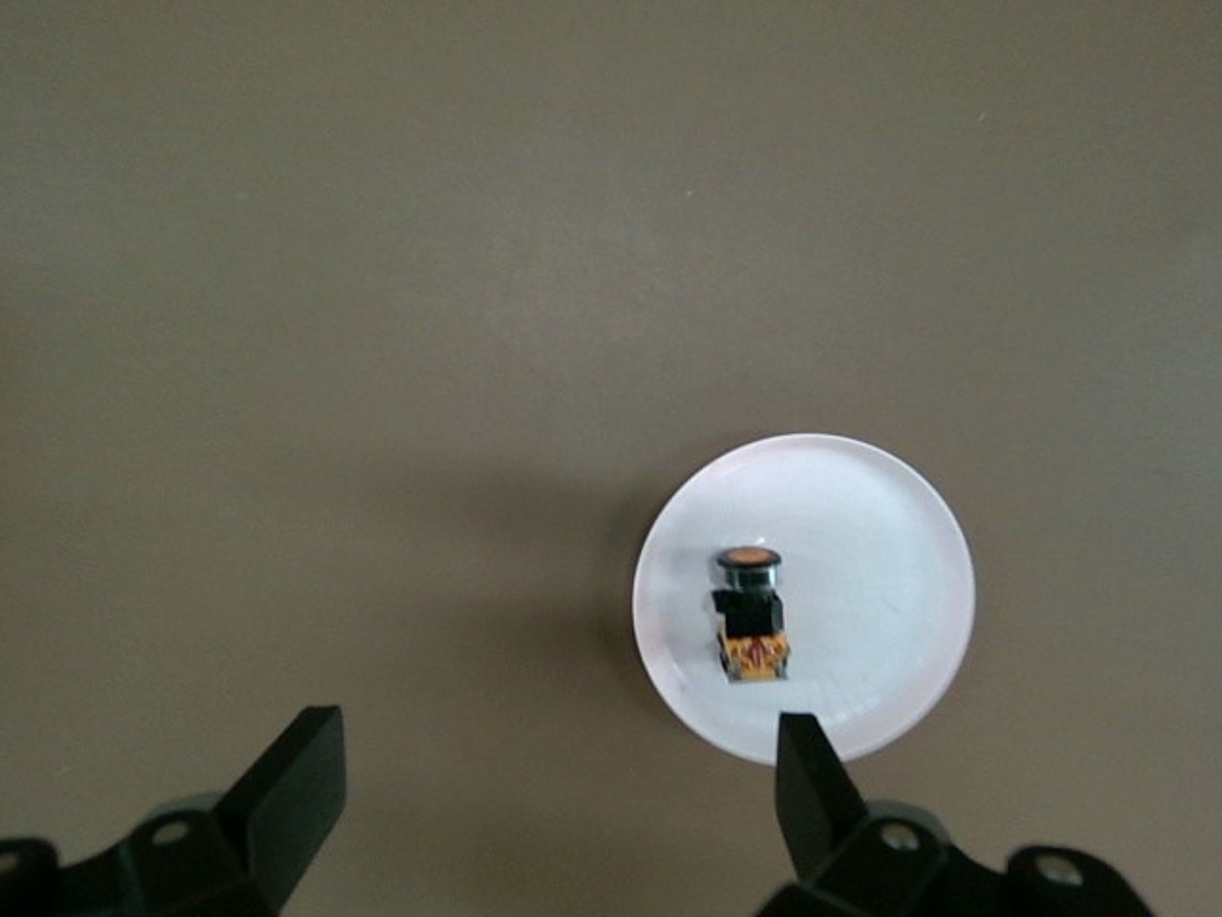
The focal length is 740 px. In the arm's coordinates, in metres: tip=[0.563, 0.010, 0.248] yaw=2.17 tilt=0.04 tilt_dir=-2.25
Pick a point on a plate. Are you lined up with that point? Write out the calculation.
Plate: pixel (860, 516)
Spot straight below the gripper: (597, 532)
Offset right in the picture ~ 0.143 m
Offset up in the picture ~ 0.009 m
Picture right, in the arm's axes = (cos(yaw), sin(yaw)) = (cos(2.17), sin(2.17)) = (-0.564, 0.826)
Picture up, in the arm's axes = (-sin(yaw), cos(yaw)) = (-0.826, -0.564)
Move = offset right * picture right + offset up * picture up = 0.143 * (-0.564, 0.826) + 0.009 * (-0.826, -0.564) = (-0.088, 0.113) m
New position = tip + move = (0.563, 0.010) + (-0.088, 0.113) = (0.475, 0.123) m
Distance to move = sqrt((-0.088)**2 + 0.113**2) = 0.143 m
Lined up (within 0.02 m)? 0.143 >= 0.02, so no
